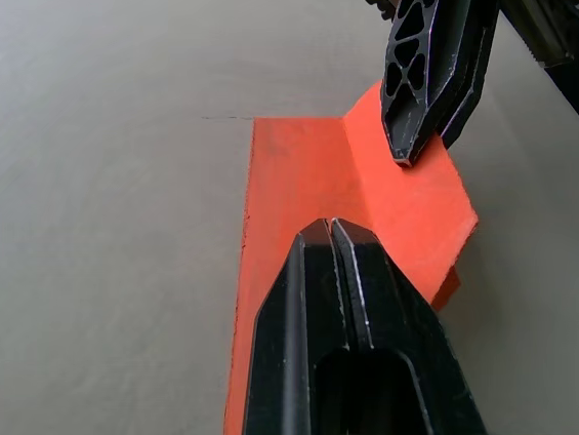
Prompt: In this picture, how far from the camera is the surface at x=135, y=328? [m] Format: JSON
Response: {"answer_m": 0.122}

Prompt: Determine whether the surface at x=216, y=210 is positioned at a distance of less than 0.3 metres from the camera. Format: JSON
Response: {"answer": true}

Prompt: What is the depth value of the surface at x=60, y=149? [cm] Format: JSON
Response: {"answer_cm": 17.1}

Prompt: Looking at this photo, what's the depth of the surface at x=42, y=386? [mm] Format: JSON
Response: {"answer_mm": 111}

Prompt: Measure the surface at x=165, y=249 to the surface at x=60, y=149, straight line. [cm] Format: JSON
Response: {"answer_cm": 7.4}

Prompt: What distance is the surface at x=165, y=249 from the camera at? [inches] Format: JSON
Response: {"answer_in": 5.6}

